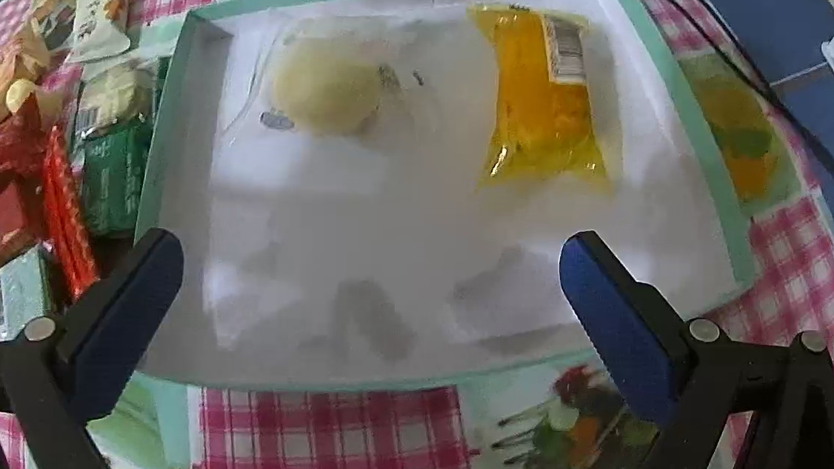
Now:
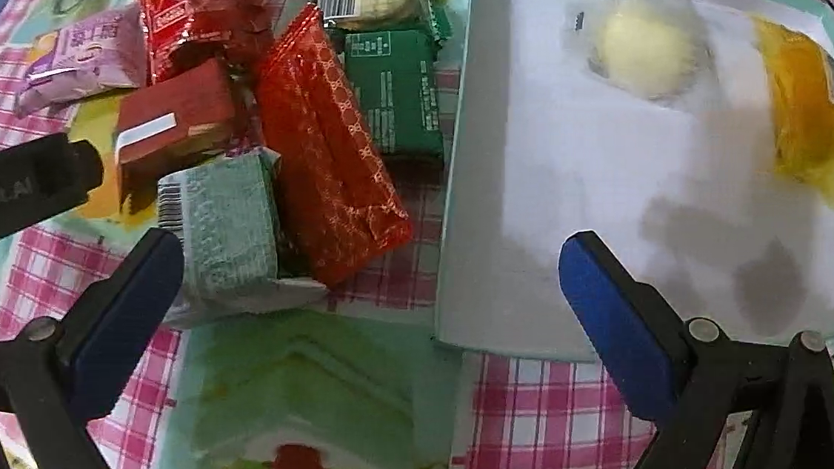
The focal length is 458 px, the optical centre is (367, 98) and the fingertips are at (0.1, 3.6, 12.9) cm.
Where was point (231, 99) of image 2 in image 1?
[23, 210]
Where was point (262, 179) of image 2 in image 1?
[39, 266]
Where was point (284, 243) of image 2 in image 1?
[55, 310]
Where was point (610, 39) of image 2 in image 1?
[276, 90]
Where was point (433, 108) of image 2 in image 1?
[134, 193]
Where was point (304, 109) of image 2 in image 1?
[55, 212]
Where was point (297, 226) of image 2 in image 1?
[67, 296]
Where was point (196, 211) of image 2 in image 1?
[8, 295]
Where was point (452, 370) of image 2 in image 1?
[183, 398]
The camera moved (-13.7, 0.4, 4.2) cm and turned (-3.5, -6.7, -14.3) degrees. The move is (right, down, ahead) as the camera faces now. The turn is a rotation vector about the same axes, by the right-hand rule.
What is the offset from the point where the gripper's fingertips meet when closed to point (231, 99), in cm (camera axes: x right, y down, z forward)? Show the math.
Match in image 1: (23, 210)
Lens distortion: too large to triangulate
Depth by eye ≈ 21.3 cm
Right of the camera ≈ -6.5 cm
Down from the camera ≈ 0.1 cm
From the fingertips = (right, down, depth) − fingertips = (-6.5, 0.1, 21.3) − (0.1, 3.6, 12.9) = (-6.6, -3.5, 8.4) cm
Would closing now pinch that exact spot? no
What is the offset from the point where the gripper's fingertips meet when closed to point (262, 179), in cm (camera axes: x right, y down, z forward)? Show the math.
Match in image 1: (39, 266)
Lens distortion: too large to triangulate
Depth by eye ≈ 18.3 cm
Right of the camera = (x − centre x) × depth / focal length = (262 − 367) × 18.3 / 458 = -4.2 cm
Down from the camera = (y − centre y) × depth / focal length = (179 − 98) × 18.3 / 458 = 3.2 cm
From the fingertips = (right, down, depth) − fingertips = (-4.2, 3.2, 18.3) − (0.1, 3.6, 12.9) = (-4.3, -0.4, 5.4) cm
Would closing now pinch that exact spot? no
